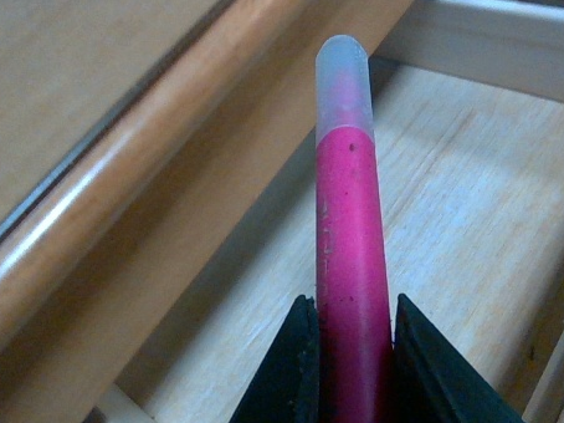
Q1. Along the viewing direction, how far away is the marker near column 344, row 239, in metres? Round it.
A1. About 0.10 metres

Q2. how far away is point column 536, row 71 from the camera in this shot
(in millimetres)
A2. About 338 millimetres

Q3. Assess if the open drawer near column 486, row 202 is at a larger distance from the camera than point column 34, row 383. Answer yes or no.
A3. Yes

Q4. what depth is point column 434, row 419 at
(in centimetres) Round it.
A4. About 7 centimetres

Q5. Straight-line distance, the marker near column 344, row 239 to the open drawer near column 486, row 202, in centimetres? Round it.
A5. About 26 centimetres

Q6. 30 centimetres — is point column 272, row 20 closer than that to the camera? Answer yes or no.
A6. Yes

